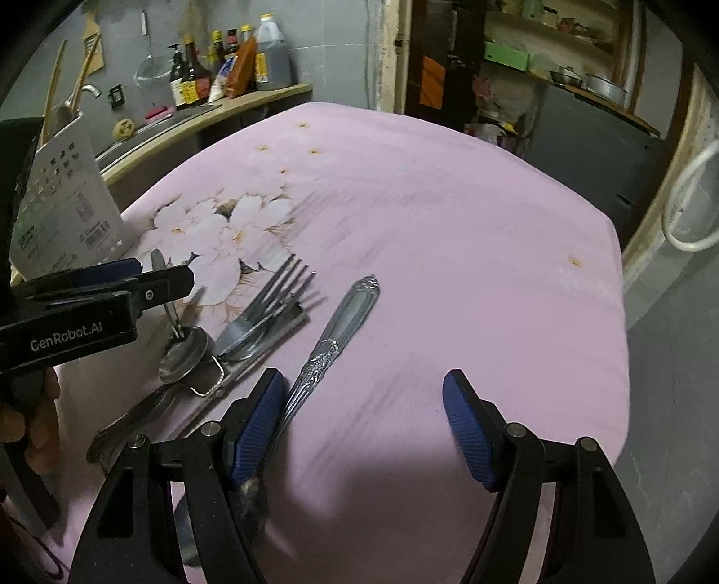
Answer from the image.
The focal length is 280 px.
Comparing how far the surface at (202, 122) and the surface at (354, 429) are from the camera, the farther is the surface at (202, 122).
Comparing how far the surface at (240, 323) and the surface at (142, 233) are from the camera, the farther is the surface at (142, 233).
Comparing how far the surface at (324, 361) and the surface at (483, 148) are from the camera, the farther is the surface at (483, 148).
